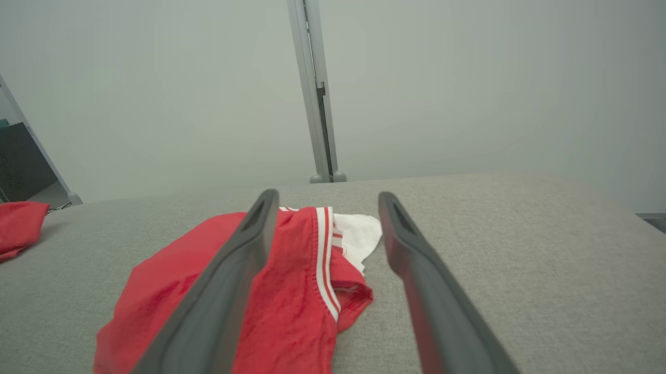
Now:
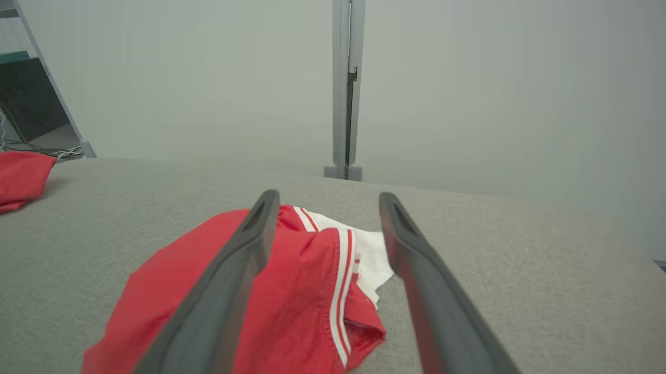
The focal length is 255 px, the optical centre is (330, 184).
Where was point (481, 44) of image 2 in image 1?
[429, 44]
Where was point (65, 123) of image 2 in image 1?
[51, 183]
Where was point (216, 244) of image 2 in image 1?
[208, 237]
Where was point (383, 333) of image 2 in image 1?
[370, 294]
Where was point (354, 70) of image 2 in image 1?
[321, 86]
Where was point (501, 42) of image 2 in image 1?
[446, 39]
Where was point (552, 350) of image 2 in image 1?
[527, 285]
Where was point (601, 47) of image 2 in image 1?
[535, 28]
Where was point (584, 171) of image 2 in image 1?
[549, 142]
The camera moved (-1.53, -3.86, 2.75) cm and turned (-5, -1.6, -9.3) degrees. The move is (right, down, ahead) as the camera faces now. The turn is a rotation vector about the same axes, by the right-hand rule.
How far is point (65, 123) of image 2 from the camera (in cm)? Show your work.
In image 1: (51, 183)
Lens distortion: too large to triangulate
Depth ≈ 177.7 cm
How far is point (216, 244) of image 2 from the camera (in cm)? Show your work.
In image 1: (208, 237)
Lens distortion: small
With the camera's turn undone = (208, 237) rotated by (5, 1.6, 9.3) degrees = (213, 194)
Disparity in y = 194 − 244 = -50 px
Pixels from centre = 194 − 184 = 10 px
Depth = (focal length × move down − pixels from centre × move ahead) ÷ disparity = (255 × (-3.86) − 10 × 2.75) ÷ (-50) = (-984.3 − 27.5) ÷ (-50) = -1011.8 ÷ (-50) = 20.2 cm
